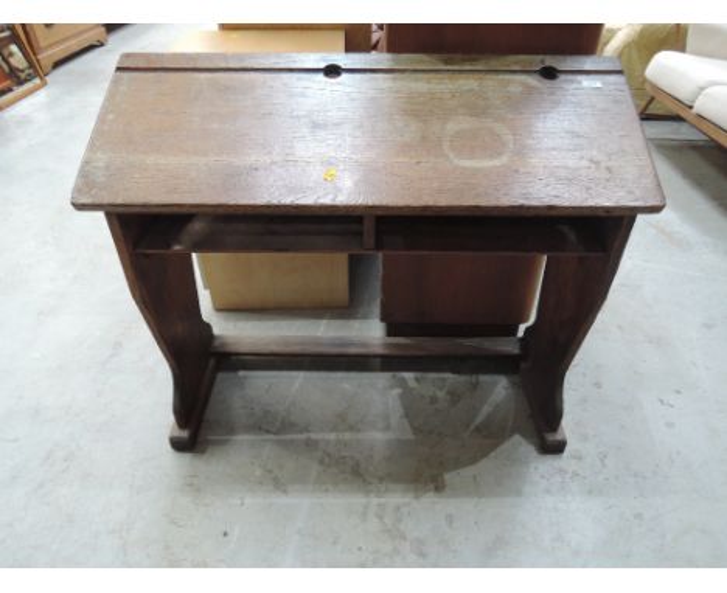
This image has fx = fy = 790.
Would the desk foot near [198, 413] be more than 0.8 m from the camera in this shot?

yes

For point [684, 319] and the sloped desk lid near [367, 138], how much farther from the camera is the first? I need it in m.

0.68

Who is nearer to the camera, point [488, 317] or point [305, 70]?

point [305, 70]

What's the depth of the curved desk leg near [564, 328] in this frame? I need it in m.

1.73

